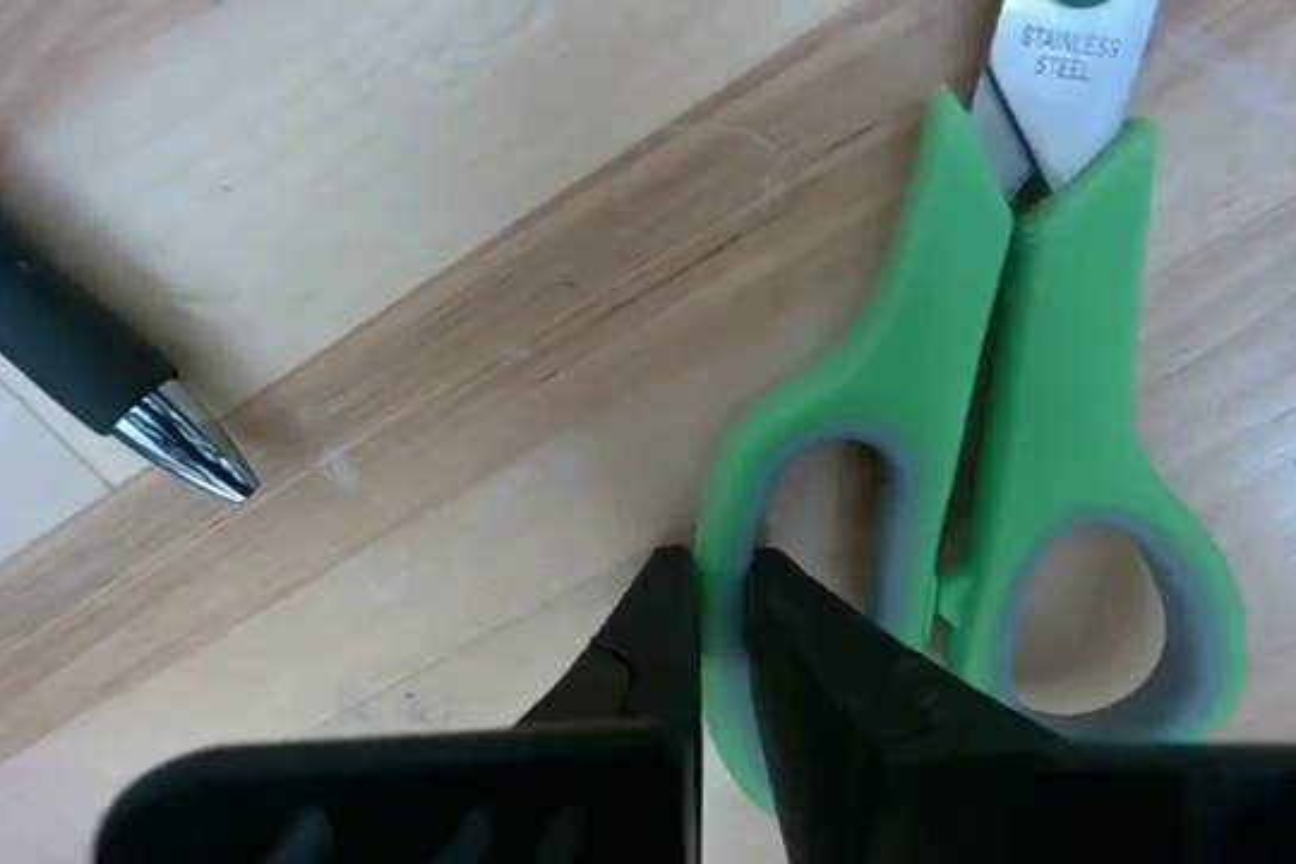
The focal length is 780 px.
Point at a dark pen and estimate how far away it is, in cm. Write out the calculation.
Location: (27, 303)
Edge pixels: (17, 370), (84, 288)
Span in pixels = sqrt((84 - 17)^2 + (370 - 288)^2) = 106 px
Real span: about 1.1 cm
Distance = focal length * real span / span in pixels = 780 * 1.1 / 106 = 8.1 cm
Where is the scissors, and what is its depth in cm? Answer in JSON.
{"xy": [1011, 457], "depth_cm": 9.7}
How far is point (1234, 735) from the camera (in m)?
0.13
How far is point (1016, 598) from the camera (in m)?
0.10
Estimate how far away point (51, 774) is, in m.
0.12
